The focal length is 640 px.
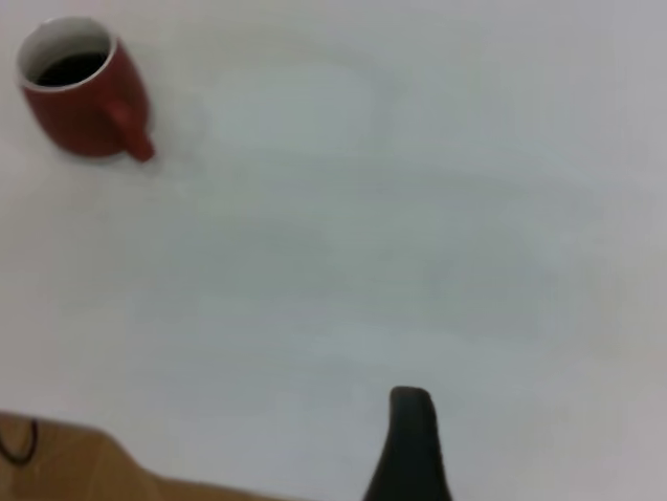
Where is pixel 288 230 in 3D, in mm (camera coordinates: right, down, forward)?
(-38, -17, 531)

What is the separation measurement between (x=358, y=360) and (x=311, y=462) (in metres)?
0.08

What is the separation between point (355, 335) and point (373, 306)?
2.8 centimetres

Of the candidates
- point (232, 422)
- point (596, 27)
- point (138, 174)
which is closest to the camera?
point (232, 422)

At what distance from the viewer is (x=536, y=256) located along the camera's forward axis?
523mm

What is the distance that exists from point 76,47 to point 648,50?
528 mm

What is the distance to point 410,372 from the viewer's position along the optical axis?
0.48m

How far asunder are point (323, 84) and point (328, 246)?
0.560 ft

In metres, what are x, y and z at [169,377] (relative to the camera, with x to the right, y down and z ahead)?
(-0.122, 0.095, 0.475)

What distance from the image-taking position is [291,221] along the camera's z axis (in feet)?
1.75

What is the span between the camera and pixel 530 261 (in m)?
0.52

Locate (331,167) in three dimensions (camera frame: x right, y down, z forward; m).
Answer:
(-0.002, -0.073, 0.559)

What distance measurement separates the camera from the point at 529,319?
0.50 metres

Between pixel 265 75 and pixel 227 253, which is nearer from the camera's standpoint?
pixel 227 253

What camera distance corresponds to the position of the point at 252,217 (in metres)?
0.54

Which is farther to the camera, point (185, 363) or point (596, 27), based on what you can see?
point (596, 27)

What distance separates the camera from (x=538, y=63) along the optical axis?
2.014 ft

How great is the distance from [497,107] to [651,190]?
0.15 meters

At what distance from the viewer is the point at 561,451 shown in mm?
454

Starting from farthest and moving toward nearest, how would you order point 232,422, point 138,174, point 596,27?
point 596,27
point 138,174
point 232,422

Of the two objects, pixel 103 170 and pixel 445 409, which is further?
pixel 103 170

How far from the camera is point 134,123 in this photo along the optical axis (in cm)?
53.1

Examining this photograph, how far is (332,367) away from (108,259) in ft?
0.67
